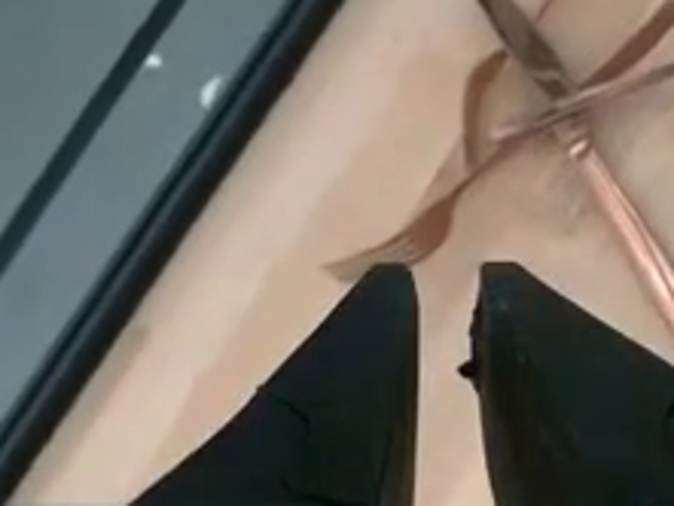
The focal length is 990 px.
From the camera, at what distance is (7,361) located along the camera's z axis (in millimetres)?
1847

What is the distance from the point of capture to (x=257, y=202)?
526 mm

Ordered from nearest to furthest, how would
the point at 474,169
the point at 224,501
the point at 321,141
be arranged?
the point at 224,501 → the point at 474,169 → the point at 321,141

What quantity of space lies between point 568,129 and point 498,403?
0.369m

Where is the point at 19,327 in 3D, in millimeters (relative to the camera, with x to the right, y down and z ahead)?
(-587, 135, 1859)

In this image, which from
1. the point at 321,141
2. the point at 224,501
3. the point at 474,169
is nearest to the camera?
the point at 224,501

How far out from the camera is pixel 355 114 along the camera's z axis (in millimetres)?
512

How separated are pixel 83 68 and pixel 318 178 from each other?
1.609 meters

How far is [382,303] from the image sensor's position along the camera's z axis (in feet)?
0.307

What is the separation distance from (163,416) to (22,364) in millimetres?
1400

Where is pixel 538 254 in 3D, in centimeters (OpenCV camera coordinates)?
(8.9, 0.0, 43.7)

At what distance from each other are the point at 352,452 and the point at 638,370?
2.7 cm

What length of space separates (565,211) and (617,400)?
372 millimetres

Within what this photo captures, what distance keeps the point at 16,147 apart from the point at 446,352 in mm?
1759

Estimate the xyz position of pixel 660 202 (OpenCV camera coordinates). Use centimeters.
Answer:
(13.7, -2.2, 41.6)

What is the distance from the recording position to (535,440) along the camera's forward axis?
0.082 metres

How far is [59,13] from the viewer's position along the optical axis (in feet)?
6.913

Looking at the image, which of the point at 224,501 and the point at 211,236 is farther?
the point at 211,236

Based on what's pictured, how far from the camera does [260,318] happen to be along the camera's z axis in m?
0.503

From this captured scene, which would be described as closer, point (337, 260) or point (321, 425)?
point (321, 425)

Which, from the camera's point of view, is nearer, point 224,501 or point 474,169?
point 224,501

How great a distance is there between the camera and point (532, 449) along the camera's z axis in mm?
84

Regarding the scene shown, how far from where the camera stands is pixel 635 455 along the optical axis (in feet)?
0.218
